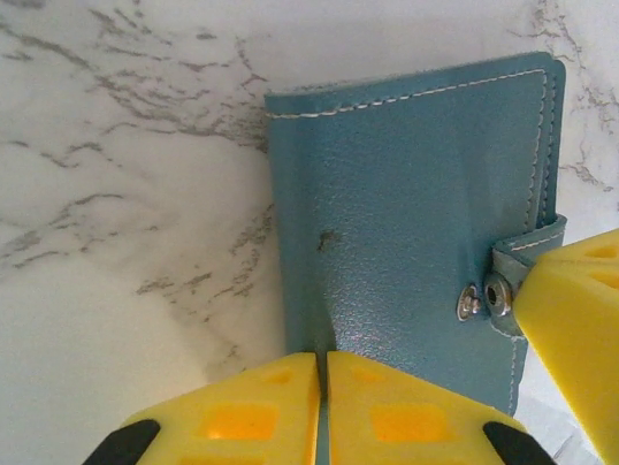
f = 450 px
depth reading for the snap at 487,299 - 11 centimeters.
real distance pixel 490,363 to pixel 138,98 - 11 centimeters.
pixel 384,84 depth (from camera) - 8 centimeters.
